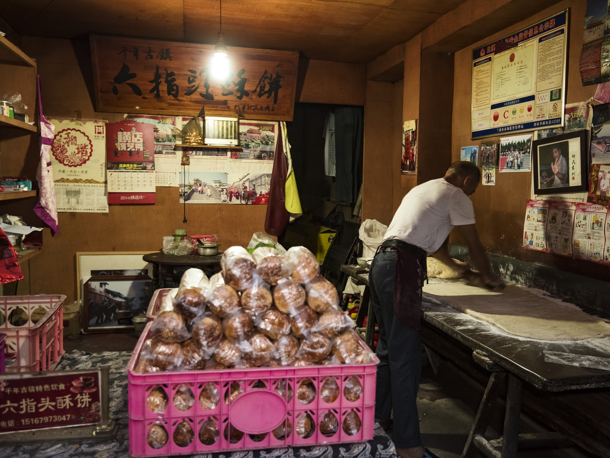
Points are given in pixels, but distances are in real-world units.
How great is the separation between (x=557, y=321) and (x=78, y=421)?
2.20 meters

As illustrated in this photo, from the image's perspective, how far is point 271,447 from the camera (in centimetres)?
130

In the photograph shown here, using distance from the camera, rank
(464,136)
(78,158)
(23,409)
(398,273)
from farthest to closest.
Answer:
(78,158) → (464,136) → (398,273) → (23,409)

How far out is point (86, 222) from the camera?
5.05 meters

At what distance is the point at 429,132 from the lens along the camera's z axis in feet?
14.4

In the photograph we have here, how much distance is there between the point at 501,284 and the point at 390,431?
1.14 meters

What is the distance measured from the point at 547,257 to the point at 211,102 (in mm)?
3552

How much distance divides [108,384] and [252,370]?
437 millimetres

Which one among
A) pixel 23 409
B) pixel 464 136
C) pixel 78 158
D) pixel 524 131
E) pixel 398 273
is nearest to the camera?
pixel 23 409

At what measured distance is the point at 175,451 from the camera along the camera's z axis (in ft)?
4.15

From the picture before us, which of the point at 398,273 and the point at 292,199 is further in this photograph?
the point at 292,199

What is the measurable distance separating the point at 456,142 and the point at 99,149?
351 centimetres

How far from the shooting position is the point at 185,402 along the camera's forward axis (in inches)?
49.6

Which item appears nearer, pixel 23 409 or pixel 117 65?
pixel 23 409

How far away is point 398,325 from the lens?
258 cm

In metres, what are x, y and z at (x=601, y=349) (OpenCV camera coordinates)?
(1.30, 0.53, 2.09)

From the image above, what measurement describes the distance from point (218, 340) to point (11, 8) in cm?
400

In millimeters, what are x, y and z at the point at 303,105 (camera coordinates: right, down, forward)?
(-15, -1676, 6604)

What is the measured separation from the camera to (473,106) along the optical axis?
4034 millimetres

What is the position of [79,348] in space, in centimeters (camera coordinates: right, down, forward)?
(-204, 107, 442)

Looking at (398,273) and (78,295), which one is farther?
(78,295)

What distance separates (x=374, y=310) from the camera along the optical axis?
118 inches

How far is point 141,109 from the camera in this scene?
497 cm
